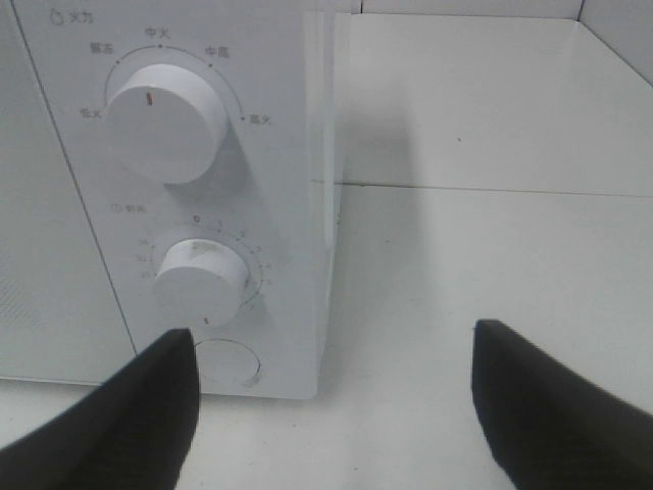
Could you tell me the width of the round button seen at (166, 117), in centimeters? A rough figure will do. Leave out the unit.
4
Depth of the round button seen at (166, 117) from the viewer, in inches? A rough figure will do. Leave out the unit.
7
